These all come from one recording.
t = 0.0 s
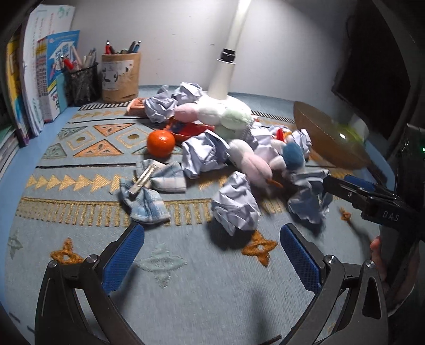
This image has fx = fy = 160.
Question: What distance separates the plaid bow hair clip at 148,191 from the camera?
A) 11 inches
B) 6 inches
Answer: B

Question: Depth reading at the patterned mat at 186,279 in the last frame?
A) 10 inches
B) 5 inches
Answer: B

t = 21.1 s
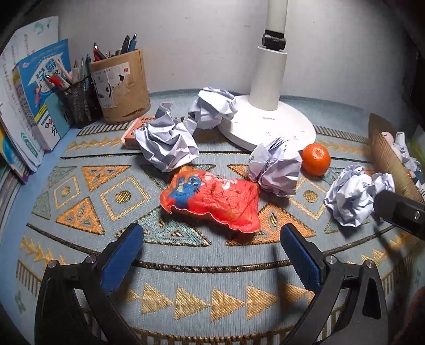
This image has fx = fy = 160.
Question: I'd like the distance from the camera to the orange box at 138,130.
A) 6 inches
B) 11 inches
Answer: A

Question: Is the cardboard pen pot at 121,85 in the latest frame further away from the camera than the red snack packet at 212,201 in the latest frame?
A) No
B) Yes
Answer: B

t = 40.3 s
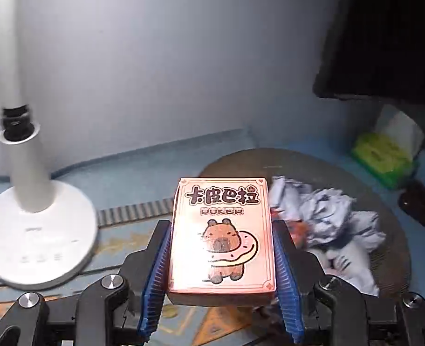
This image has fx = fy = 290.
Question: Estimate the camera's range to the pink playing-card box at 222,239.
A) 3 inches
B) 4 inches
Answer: B

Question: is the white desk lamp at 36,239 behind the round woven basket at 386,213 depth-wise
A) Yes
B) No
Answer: B

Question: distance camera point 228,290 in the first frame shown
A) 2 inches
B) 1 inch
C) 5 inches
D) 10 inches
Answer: C

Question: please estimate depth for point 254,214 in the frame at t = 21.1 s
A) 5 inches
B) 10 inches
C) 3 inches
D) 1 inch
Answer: A

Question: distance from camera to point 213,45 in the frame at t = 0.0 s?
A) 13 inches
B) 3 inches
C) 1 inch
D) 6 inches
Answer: A

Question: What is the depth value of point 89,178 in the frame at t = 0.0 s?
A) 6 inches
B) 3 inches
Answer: A

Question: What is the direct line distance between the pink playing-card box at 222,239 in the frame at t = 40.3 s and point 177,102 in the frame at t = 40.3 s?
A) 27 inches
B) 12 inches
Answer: B

